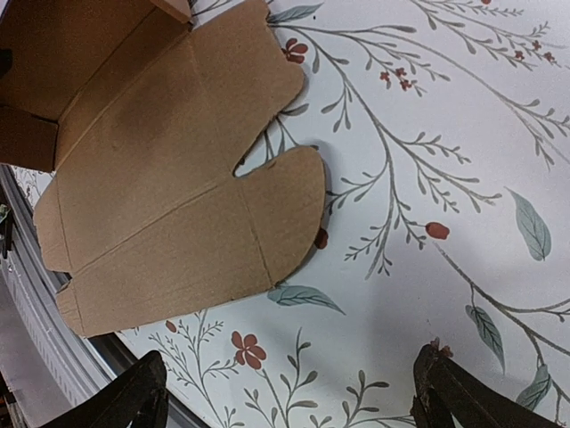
Distance of the surface at x=102, y=176 from the lens? No need to be exact. -> 17 cm.
between the paper box at x=170, y=197 and the rail at x=36, y=295 which is further from camera -> The rail.
Which is closer: the surface at x=213, y=32, the surface at x=336, y=201? -> The surface at x=336, y=201.
Tell me the distance from the viewpoint to the surface at x=481, y=128. No need to be exact. -> 9 cm.
Does the surface at x=400, y=268 lie beyond 20 cm of the camera? -> Nope.
